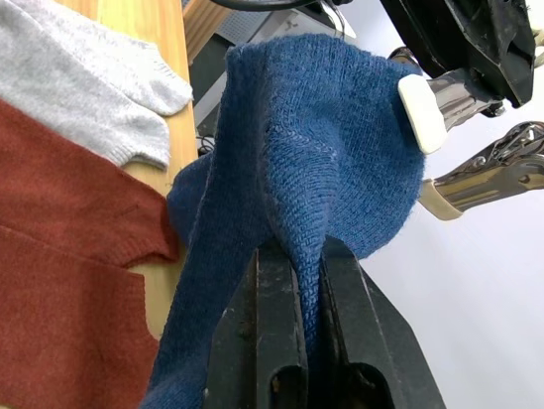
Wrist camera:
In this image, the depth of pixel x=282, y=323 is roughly 6.4 centimeters.
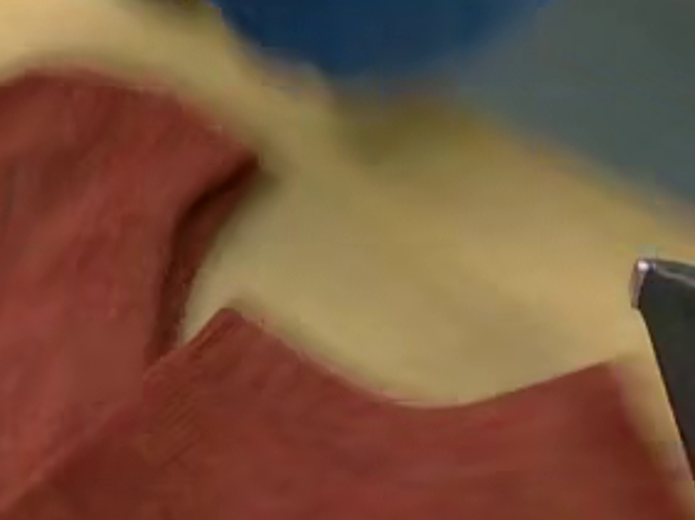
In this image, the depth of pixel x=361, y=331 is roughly 17.3 centimeters.
